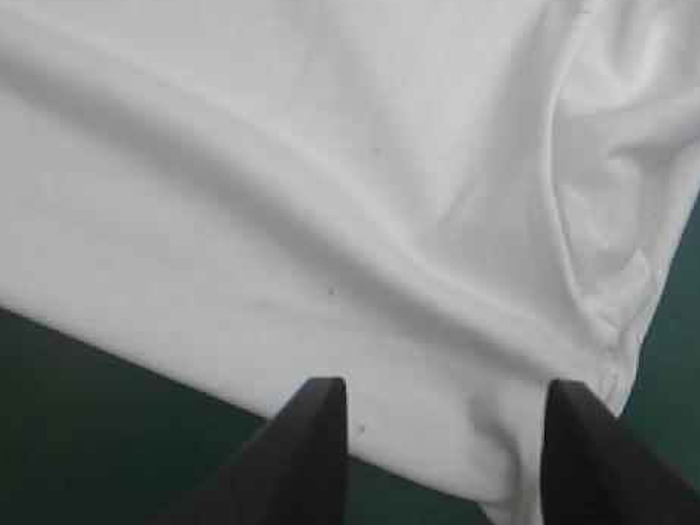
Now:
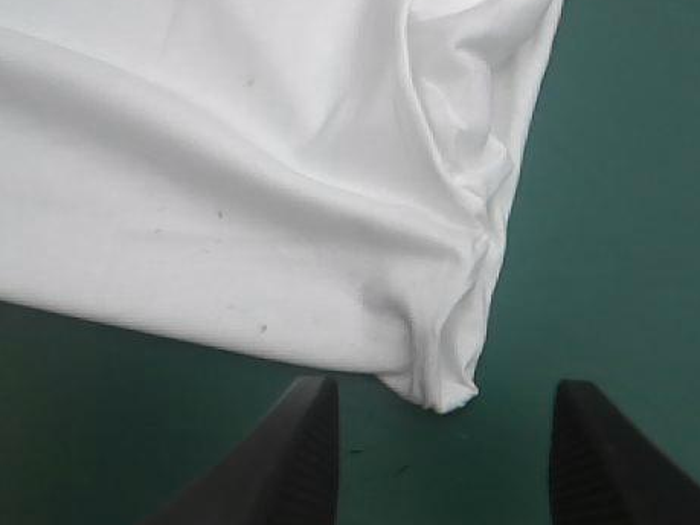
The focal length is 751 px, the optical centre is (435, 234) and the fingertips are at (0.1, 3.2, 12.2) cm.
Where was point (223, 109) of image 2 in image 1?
[344, 177]
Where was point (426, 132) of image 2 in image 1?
[561, 246]
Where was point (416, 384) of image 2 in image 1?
out of view
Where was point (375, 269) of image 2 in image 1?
[487, 384]
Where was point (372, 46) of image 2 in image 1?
[511, 129]
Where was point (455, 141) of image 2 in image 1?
[593, 260]
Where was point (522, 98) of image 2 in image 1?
[677, 204]
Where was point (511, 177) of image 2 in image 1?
[653, 298]
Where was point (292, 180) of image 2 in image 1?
[408, 273]
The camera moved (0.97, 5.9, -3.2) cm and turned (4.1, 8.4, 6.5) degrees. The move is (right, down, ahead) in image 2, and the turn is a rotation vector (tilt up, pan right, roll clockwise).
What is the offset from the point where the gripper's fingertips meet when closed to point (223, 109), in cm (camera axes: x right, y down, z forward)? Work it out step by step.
Same point in image 1: (344, 177)
Lens distortion: small
Without the rotation = (344, 177) rotated by (-4.1, -8.4, -6.5) degrees = (227, 247)
Disparity in y = 247 - 109 = 138 px
Pixels from centre = 247 - 234 = 13 px
Depth = (focal length * move down - pixels from centre * move ahead) / disparity = (751 * 5.9 - 13 * (-3.2)) / 138 = (4430.9 - (-41.6)) / 138 = 4472.5 / 138 = 32.4 cm
Right of the camera = (x - centre x) * depth / focal length = (223 - 435) * 32.4 / 751 = -9.1 cm
Down from the camera = (y - centre y) * depth / focal length = (109 - 234) * 32.4 / 751 = -5.4 cm
Offset = (right, down, depth) - fingertips = (-9.1, -5.4, 32.4) - (0.1, 3.2, 12.2) = (-9.2, -8.6, 20.2) cm
Would closing now pinch that exact spot? no
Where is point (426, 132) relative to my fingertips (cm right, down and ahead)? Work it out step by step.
Same point in image 1: (561, 246)
Lens distortion: small
Without the rotation = (561, 246) rotated by (-4.1, -8.4, -6.5) degrees = (454, 291)
Disparity in y = 291 - 132 = 159 px
Pixels from centre = 291 - 234 = 57 px
Depth = (focal length * move down - pixels from centre * move ahead) / disparity = (751 * 5.9 - 57 * (-3.2)) / 159 = (4430.9 - (-182.4)) / 159 = 4613.3 / 159 = 29.0 cm
Right of the camera = (x - centre x) * depth / focal length = (426 - 435) * 29.0 / 751 = -0.3 cm
Down from the camera = (y - centre y) * depth / focal length = (132 - 234) * 29.0 / 751 = -3.9 cm
Offset = (right, down, depth) - fingertips = (-0.3, -3.9, 29.0) - (0.1, 3.2, 12.2) = (-0.4, -7.1, 16.8) cm
Would closing now pinch that exact spot? no
